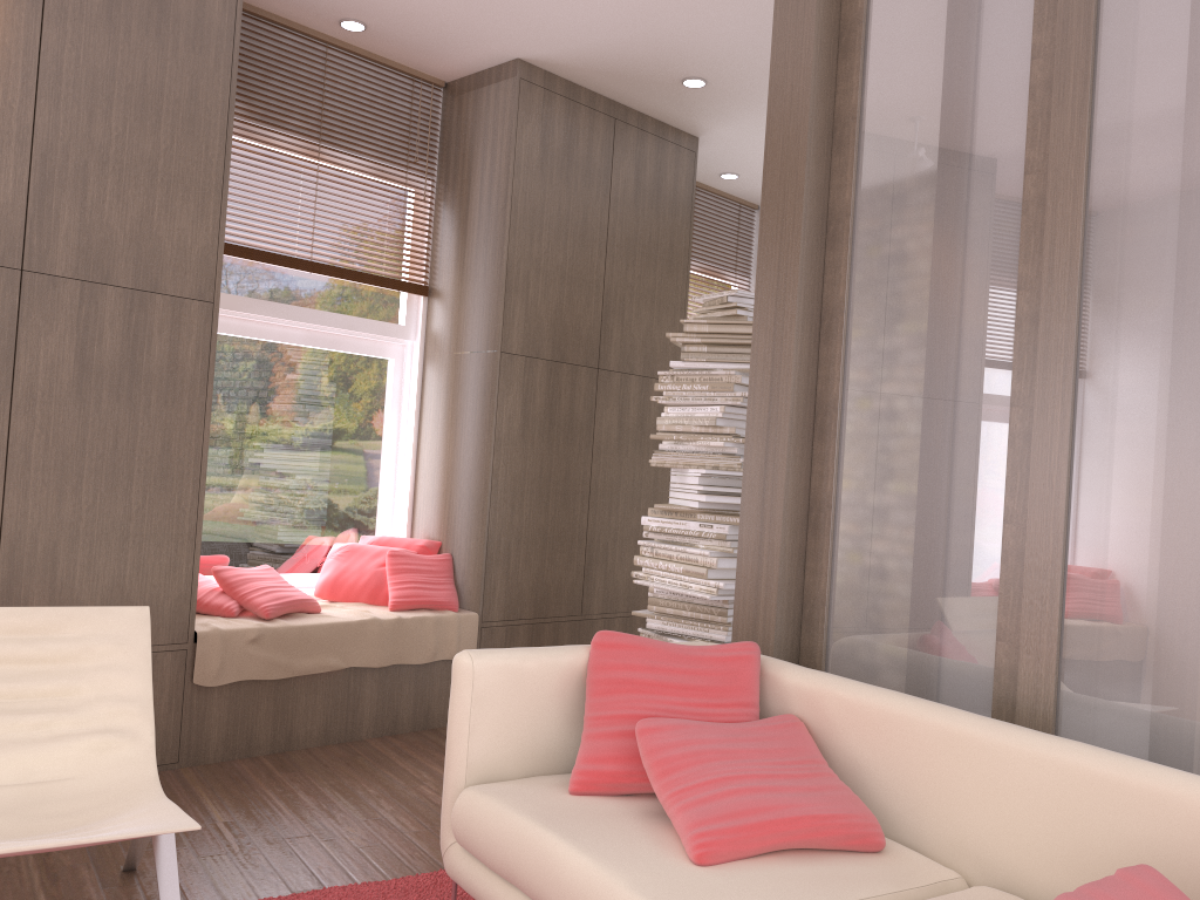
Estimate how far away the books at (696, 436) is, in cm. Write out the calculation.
Endpoints: (650, 435), (732, 435)
Physical span ≈ 36.4 cm
Span in pixels = 732 - 650 = 82 px
Focal length ≈ 1040 px
Depth = focal length * physical span / span in pixels = 1040 * 36.4 / 82 = 461.7 cm
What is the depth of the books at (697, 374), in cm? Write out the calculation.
Endpoints: (657, 375), (748, 375)
Physical span ≈ 40.1 cm
Span in pixels = 748 - 657 = 91 px
Depth = focal length * physical span / span in pixels = 1040 * 40.1 / 91 = 458.3 cm
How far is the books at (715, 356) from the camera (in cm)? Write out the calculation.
Endpoints: (680, 357), (750, 358)
Physical span ≈ 31.1 cm
Span in pixels = sqrt((750 - 680)^2 + (358 - 357)^2) = 70 px
Depth = focal length * physical span / span in pixels = 1040 * 31.1 / 70 = 462.1 cm
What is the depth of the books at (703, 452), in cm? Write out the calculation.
Endpoints: (656, 451), (743, 454)
Physical span ≈ 38.7 cm
Span in pixels = sqrt((743 - 656)^2 + (454 - 451)^2) = 87 px
Depth = focal length * physical span / span in pixels = 1040 * 38.7 / 87 = 462.6 cm
